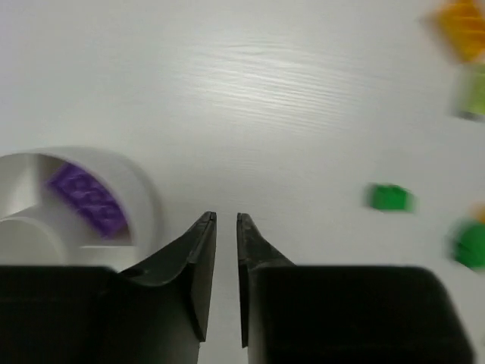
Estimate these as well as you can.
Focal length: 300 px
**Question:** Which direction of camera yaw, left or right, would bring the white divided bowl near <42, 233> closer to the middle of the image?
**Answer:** left

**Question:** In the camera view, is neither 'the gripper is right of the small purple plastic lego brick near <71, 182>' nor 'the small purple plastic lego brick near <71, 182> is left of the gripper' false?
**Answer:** yes

